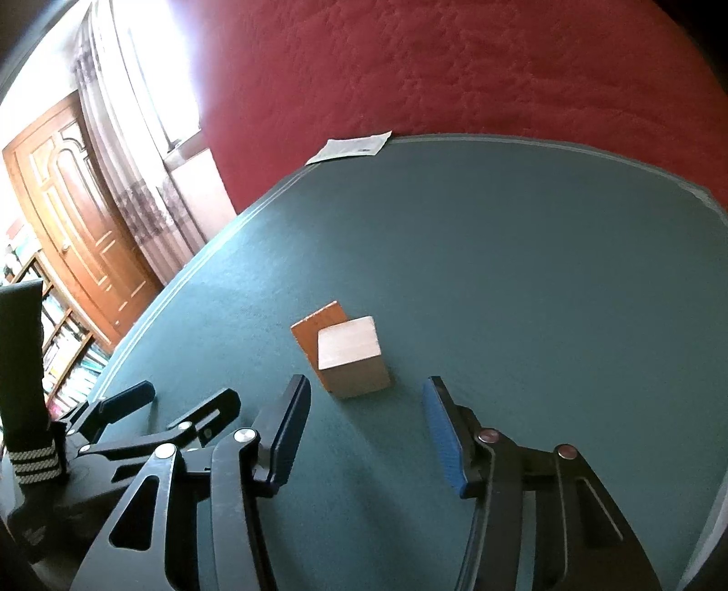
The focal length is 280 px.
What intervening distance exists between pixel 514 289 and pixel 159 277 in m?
2.319

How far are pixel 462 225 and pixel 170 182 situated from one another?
1.840m

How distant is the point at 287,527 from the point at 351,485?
0.130ft

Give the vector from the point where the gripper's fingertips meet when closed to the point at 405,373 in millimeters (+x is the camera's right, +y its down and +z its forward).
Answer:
(20, -2, 17)

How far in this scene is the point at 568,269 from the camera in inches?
6.20

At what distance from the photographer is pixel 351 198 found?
0.306m

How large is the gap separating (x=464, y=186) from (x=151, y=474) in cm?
32.1

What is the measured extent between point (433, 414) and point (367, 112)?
532 mm

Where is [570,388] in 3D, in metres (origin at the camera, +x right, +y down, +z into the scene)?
(0.103, 0.040, 0.110)

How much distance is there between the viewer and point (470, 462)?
0.068 meters

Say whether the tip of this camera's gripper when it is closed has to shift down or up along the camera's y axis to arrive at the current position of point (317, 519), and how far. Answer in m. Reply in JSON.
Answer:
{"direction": "down", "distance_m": 0.061}

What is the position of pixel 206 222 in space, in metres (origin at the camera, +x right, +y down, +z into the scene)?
(-0.974, -0.540, 1.483)

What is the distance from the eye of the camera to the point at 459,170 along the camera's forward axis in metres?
0.293

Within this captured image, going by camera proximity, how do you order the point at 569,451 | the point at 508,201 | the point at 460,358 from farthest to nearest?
1. the point at 508,201
2. the point at 460,358
3. the point at 569,451

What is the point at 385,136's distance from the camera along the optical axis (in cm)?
43.9

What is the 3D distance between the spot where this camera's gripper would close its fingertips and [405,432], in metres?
0.029

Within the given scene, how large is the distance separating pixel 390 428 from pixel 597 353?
0.121m

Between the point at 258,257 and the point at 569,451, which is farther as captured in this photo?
the point at 258,257

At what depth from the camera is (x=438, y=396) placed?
97 mm

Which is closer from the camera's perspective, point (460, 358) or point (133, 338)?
point (460, 358)

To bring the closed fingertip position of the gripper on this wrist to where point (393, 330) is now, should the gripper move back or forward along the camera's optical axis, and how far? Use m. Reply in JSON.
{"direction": "forward", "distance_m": 0.038}

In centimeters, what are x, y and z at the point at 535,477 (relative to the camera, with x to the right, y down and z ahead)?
(4.9, 4.9, 6.0)

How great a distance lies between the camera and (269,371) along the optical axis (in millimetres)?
171

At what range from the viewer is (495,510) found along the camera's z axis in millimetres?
47

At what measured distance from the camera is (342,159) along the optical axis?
0.429 metres

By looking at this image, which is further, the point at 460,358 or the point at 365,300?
the point at 365,300

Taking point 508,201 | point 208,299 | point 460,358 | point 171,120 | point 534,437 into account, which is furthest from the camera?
point 171,120
